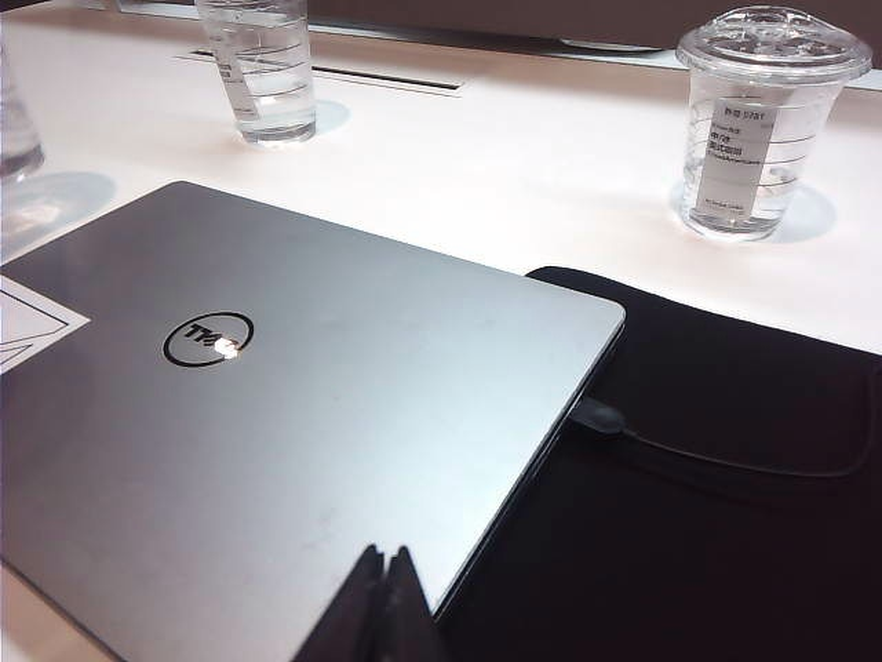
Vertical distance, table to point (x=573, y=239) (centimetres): 0
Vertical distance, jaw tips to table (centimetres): 12
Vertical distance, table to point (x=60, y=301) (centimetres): 2
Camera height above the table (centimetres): 21
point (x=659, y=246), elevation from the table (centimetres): 0
